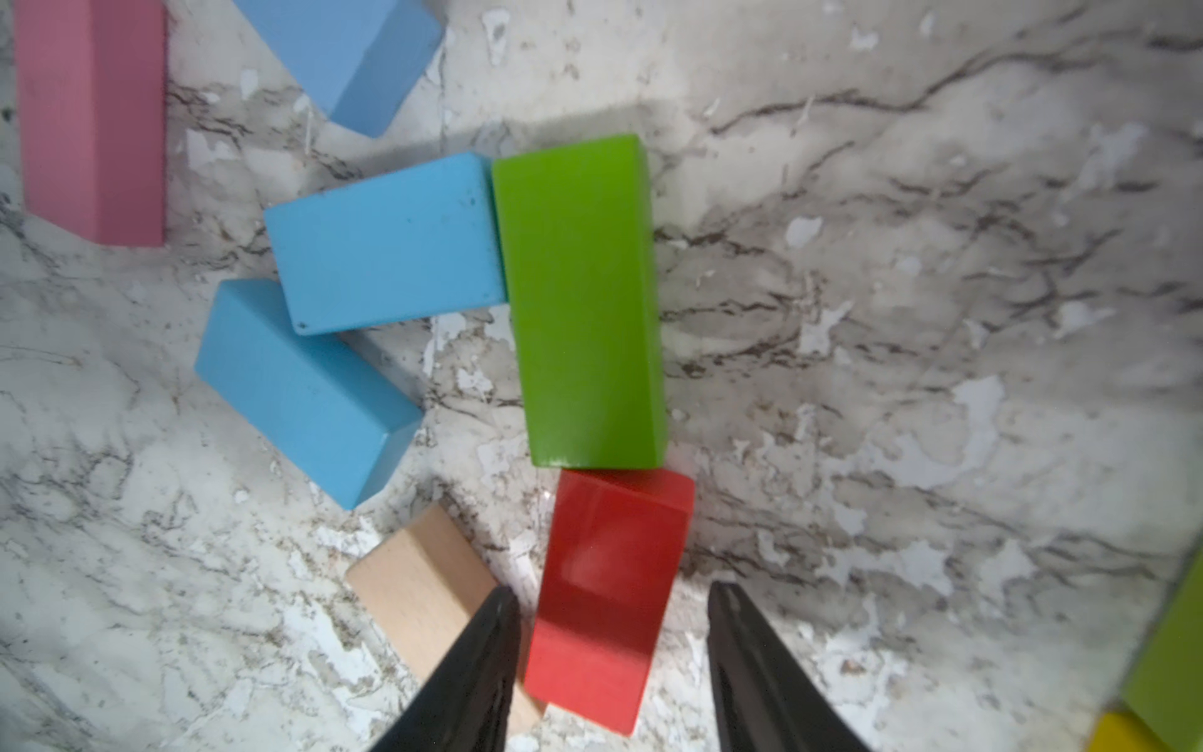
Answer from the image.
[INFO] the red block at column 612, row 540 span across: 2.8cm
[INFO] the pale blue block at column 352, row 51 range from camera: 8.4cm
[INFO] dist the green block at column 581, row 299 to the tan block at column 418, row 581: 8.2cm
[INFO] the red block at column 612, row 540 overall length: 6.0cm
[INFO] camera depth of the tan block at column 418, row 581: 10.9cm
